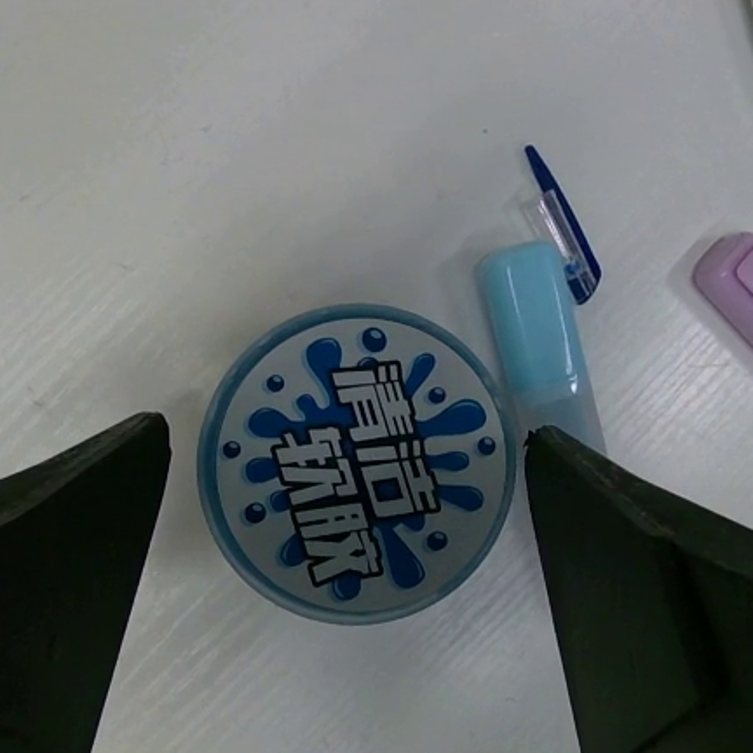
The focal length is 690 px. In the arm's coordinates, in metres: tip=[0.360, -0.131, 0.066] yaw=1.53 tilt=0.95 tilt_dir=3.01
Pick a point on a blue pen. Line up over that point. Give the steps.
Blue pen: pixel (583, 267)
Going straight down, the gripper lands at: (343, 436)
Offset right in the image ≈ 0.077 m
Offset up in the image ≈ 0.050 m
Image right, in the arm's axes = (cos(yaw), sin(yaw)) = (cos(1.53), sin(1.53)) = (0.041, 0.999)
Image up, in the arm's axes = (-sin(yaw), cos(yaw)) = (-0.999, 0.041)
Move = offset right × image right + offset up × image up = 0.077 × (0.041, 0.999) + 0.050 × (-0.999, 0.041) = (-0.047, 0.079) m
Goal = tip + move = (0.360, -0.131) + (-0.047, 0.079) = (0.313, -0.052) m
Distance to move = √((-0.047)² + 0.079²) = 0.092 m
Lined up before moving (within 0.02 m)? 0.092 ≥ 0.02, so no
